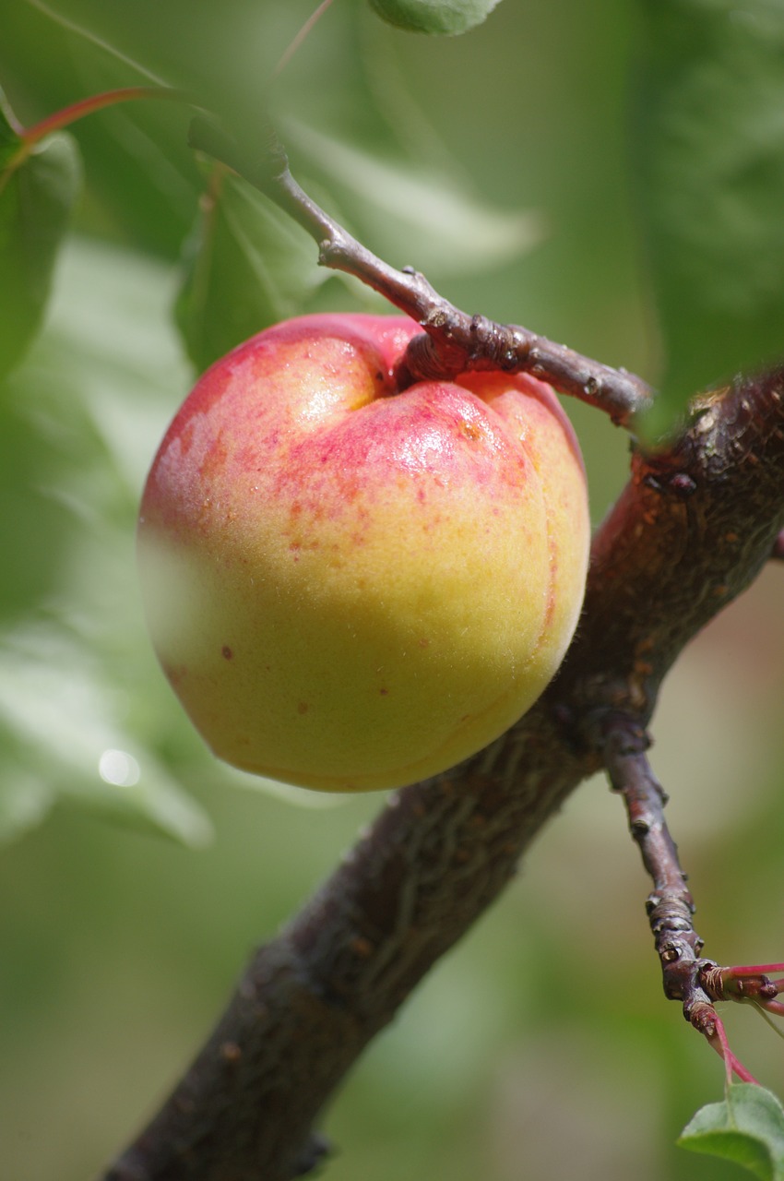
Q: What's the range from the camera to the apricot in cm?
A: 16.5 cm.
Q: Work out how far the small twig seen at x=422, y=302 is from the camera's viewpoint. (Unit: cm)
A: 17.1 cm.
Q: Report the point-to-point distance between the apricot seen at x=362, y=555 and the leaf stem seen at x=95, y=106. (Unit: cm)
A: 7.2 cm.
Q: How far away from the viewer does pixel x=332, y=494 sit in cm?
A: 16.5 cm.
